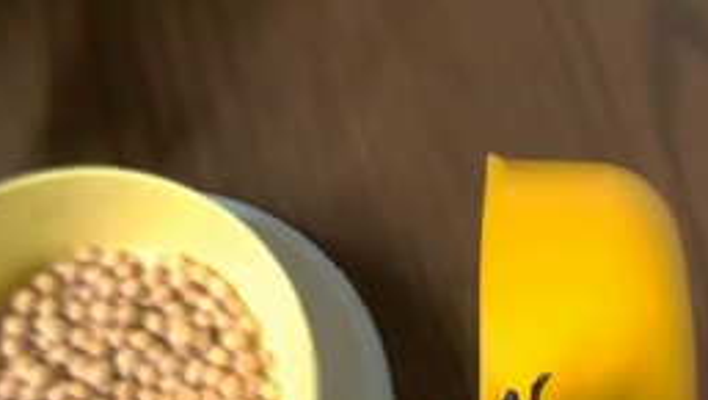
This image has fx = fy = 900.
How far from the camera would you say the spot at pixel x=673, y=56 is in centimetres? Round it. Digits only. -> 36
How far from the camera would you say the measuring scoop @ x=596, y=337 is in centimetres? Round it. Digits only. -> 12
How far from the camera would you say the spot at pixel x=219, y=302 is in centimetres? Round it. Digits only. -> 28
How far from the camera would you say the spot at pixel x=315, y=133 is in centimetres? Round it. Digits only. -> 34
How far from the camera would you say the spot at pixel x=651, y=271 is in centimetres? Round it. Digits only. -> 13
How far from the camera would you say the spot at pixel x=387, y=395 is in centimetres? Round it. Digits only. -> 29
